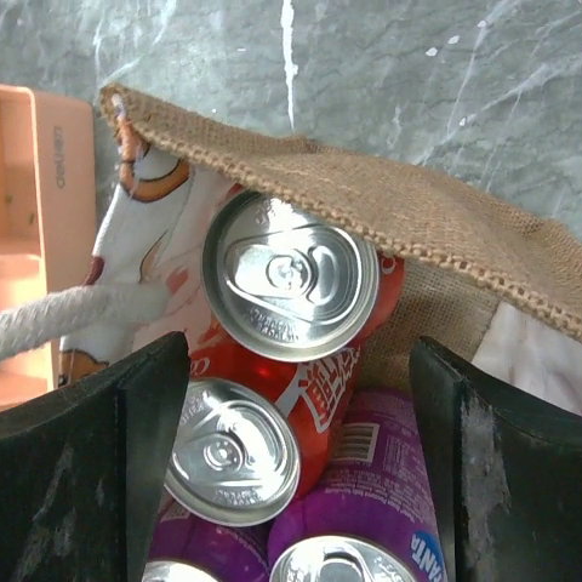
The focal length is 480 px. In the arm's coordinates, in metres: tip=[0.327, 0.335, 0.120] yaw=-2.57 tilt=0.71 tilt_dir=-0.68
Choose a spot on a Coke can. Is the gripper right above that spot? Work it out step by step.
Coke can: pixel (296, 287)
Spot straight below the gripper: (307, 341)
Error right in the picture ≈ -0.001 m
Error up in the picture ≈ 0.019 m
Picture right, in the arm's axes = (cos(yaw), sin(yaw)) = (cos(-2.57), sin(-2.57)) = (-0.841, -0.541)
Picture up, in the arm's axes = (-sin(yaw), cos(yaw)) = (0.541, -0.841)
Move = error right × picture right + error up × picture up = -0.001 × (-0.841, -0.541) + 0.019 × (0.541, -0.841) = (0.011, -0.015) m
New position = tip + move = (0.327, 0.335) + (0.011, -0.015) = (0.338, 0.320) m
Length of the move = √(0.011² + (-0.015)²) = 0.019 m
Lined up (within 0.02 m)? 0.019 < 0.02, so yes
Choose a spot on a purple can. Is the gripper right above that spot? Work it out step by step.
Purple can: pixel (365, 526)
Spot straight below the gripper: (307, 341)
Error right in the picture ≈ 0.020 m
Error up in the picture ≈ -0.062 m
Picture right, in the arm's axes = (cos(yaw), sin(yaw)) = (cos(-2.57), sin(-2.57)) = (-0.841, -0.541)
Picture up, in the arm's axes = (-sin(yaw), cos(yaw)) = (0.541, -0.841)
Move = error right × picture right + error up × picture up = 0.020 × (-0.841, -0.541) + (-0.062) × (0.541, -0.841) = (-0.050, 0.041) m
New position = tip + move = (0.327, 0.335) + (-0.050, 0.041) = (0.277, 0.376) m
Length of the move = √((-0.050)² + 0.041²) = 0.065 m
Lined up (within 0.02 m)? 0.065 ≥ 0.02, so no
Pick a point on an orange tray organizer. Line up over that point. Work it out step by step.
Orange tray organizer: pixel (7, 154)
Spot straight below the gripper: (307, 341)
Error right in the picture ≈ -0.215 m
Error up in the picture ≈ 0.066 m
Picture right, in the arm's axes = (cos(yaw), sin(yaw)) = (cos(-2.57), sin(-2.57)) = (-0.841, -0.541)
Picture up, in the arm's axes = (-sin(yaw), cos(yaw)) = (0.541, -0.841)
Move = error right × picture right + error up × picture up = -0.215 × (-0.841, -0.541) + 0.066 × (0.541, -0.841) = (0.217, 0.061) m
New position = tip + move = (0.327, 0.335) + (0.217, 0.061) = (0.544, 0.396) m
Length of the move = √(0.217² + 0.061²) = 0.225 m
Lined up before moving (within 0.02 m)? 0.225 ≥ 0.02, so no
